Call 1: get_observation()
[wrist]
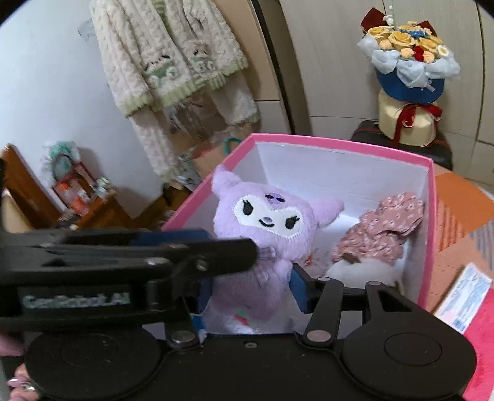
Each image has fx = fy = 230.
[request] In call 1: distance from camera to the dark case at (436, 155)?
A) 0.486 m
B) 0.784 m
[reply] A
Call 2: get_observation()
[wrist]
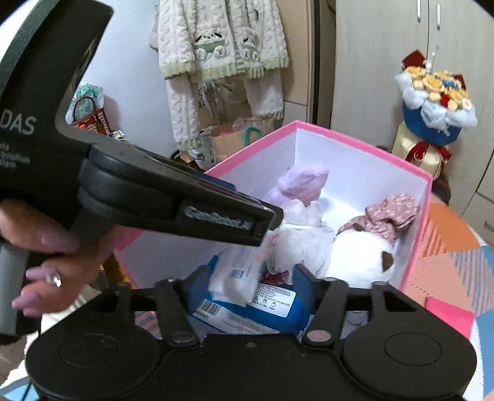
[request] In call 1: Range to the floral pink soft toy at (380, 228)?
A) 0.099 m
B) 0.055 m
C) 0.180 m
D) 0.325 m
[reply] C
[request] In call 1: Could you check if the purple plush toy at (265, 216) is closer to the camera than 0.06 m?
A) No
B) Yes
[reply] A
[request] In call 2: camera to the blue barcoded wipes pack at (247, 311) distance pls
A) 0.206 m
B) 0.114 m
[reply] A
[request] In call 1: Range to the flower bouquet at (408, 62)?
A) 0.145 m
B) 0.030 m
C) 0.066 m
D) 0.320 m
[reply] D
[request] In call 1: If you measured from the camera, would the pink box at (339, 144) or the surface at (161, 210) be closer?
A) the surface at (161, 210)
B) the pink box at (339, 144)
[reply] B
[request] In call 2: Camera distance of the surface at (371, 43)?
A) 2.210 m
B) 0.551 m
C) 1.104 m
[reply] B
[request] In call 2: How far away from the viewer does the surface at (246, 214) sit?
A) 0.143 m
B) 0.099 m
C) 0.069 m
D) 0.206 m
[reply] B
